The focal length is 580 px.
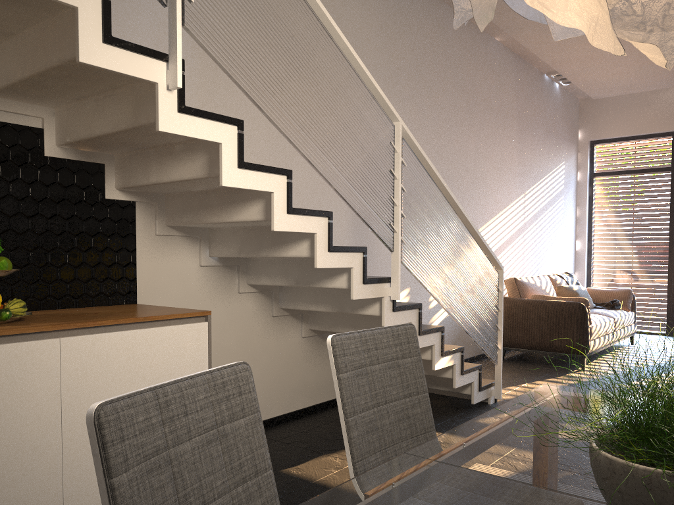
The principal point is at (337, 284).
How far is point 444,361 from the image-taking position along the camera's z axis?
3.87m

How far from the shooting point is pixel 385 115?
10.3 feet

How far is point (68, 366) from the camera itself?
2.16 metres

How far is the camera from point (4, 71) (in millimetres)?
2314

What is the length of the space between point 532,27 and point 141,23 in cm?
425

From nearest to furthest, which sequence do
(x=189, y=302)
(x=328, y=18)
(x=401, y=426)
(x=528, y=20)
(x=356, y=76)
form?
(x=401, y=426) < (x=328, y=18) < (x=356, y=76) < (x=189, y=302) < (x=528, y=20)

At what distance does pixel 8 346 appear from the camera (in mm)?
1990

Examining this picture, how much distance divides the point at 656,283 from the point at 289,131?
25.3ft

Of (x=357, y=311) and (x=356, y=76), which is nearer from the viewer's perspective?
(x=356, y=76)

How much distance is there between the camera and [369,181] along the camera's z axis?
3.04 m

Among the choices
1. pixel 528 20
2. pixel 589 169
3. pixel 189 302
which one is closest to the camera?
pixel 189 302

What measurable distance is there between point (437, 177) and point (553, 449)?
2.52 m

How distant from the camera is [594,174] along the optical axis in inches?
351

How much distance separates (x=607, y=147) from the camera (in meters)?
8.85

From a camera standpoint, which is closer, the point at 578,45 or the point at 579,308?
the point at 579,308

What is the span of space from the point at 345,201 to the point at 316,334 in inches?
59.2

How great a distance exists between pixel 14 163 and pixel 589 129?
8.39 metres

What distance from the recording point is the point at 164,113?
2.12m

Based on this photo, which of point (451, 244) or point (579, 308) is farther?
point (579, 308)

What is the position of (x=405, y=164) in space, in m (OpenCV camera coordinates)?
(0.39, -0.68, 3.30)

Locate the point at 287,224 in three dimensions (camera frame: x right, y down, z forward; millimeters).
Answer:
(-225, -272, 2642)

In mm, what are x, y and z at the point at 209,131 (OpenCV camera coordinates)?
(-498, -601, 2280)

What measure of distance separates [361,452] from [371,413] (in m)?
0.13
